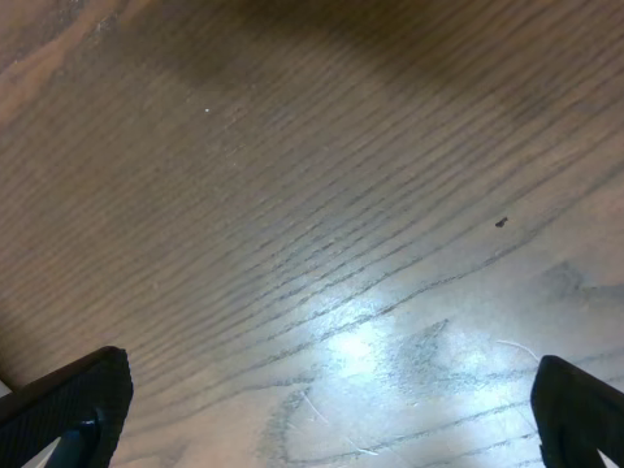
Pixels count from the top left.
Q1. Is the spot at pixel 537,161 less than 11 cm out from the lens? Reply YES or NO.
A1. NO

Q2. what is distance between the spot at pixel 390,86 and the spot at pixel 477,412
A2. 15.8 cm

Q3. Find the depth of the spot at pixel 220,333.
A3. 21.0 cm

